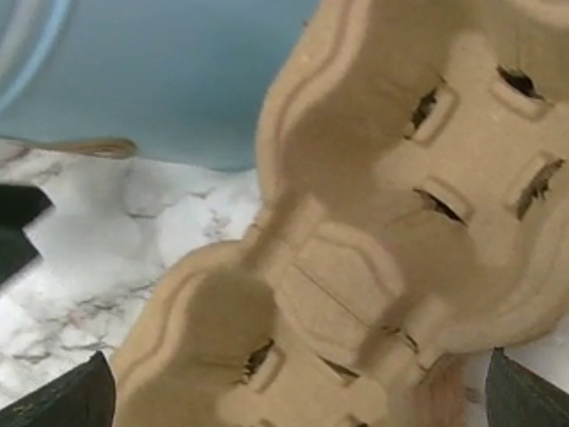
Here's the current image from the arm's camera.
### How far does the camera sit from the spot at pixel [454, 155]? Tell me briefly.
About 22.4 cm.

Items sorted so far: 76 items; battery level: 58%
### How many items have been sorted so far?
So far, 76 items have been sorted.

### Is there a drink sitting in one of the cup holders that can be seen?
No, the cup holders in view have no drinks in them.

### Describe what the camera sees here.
A brown molded cardboard carrier with slits in its cups fills much of the view, resting on a white surface with marble-like veins. Behind it is a large pale blue object, with a thin tan strip near its base on the left. Dark shapes show at the left edge and in the bottom corners.

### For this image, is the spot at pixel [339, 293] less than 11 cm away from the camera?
no

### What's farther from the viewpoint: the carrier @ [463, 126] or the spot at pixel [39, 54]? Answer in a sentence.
I think the carrier @ [463, 126].

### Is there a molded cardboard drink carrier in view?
Yes, a brown molded cardboard carrier is in view.

